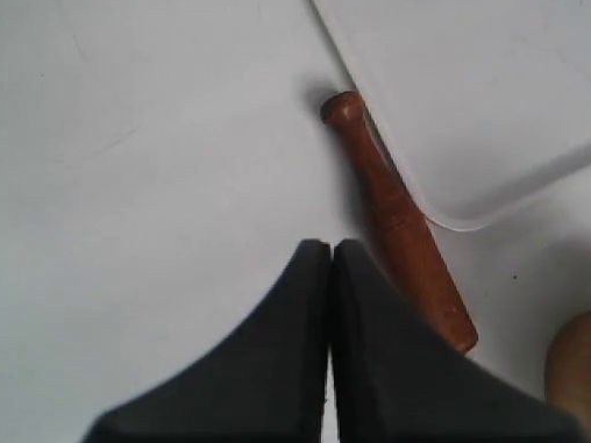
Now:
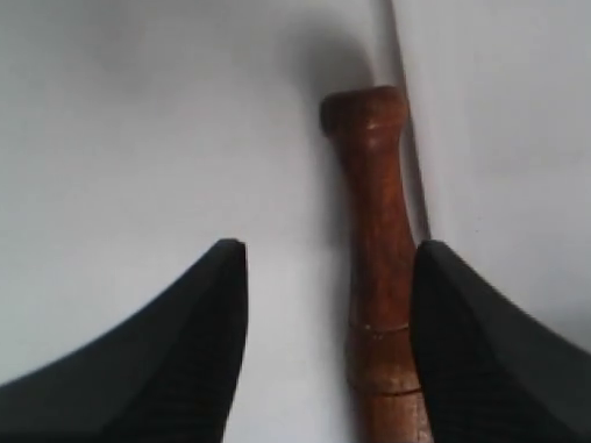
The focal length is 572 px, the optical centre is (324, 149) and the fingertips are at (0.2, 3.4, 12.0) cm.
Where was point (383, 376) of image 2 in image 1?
[388, 224]
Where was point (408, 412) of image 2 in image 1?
[405, 236]
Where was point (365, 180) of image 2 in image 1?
[350, 135]
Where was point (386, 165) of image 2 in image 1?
[359, 126]
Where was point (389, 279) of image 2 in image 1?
[376, 178]
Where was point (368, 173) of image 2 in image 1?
[350, 132]
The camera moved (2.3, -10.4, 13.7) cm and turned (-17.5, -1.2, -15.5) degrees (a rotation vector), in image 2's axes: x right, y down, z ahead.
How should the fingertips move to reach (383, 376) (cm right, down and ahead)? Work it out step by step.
Same point in image 1: (388, 224)
Lens distortion: small
With the camera's turn undone = (388, 224) rotated by (17.5, 1.2, 15.5) degrees = (401, 66)
Disparity in y = 66 − 376 = -310 px
Pixels from centre = 66 − 149 = -83 px
Depth = (focal length × move down − pixels from centre × move ahead) / disparity = (572 × (-10.4) − (-83) × 13.7) / (-310) = (-5948.8 − (-1137.1)) / (-310) = -4811.7 / (-310) = 15.5 cm
Right of the camera = (x − centre x) × depth / focal length = (383 − 324) × 15.5 / 572 = 1.6 cm
Down from the camera = (y − centre y) × depth / focal length = (376 − 149) × 15.5 / 572 = 6.2 cm
From the fingertips = (right, down, depth) − fingertips = (1.6, 6.2, 15.5) − (0.2, 3.4, 12.0) = (1.4, 2.8, 3.5) cm
Is that point where the fingertips would close? no
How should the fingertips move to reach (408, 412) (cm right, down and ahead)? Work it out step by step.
Same point in image 1: (405, 236)
Lens distortion: small
With the camera's turn undone = (405, 236) rotated by (17.5, 1.2, 15.5) degrees = (414, 82)
Disparity in y = 82 − 412 = -330 px
Pixels from centre = 82 − 149 = -67 px
Depth = (focal length × move down − pixels from centre × move ahead) / disparity = (572 × (-10.4) − (-67) × 13.7) / (-330) = (-5948.8 − (-917.9)) / (-330) = -5030.9 / (-330) = 15.2 cm
Right of the camera = (x − centre x) × depth / focal length = (408 − 324) × 15.2 / 572 = 2.2 cm
Down from the camera = (y − centre y) × depth / focal length = (412 − 149) × 15.2 / 572 = 7.0 cm
From the fingertips = (right, down, depth) − fingertips = (2.2, 7.0, 15.2) − (0.2, 3.4, 12.0) = (2.0, 3.6, 3.2) cm
Is that point where the fingertips would close? no
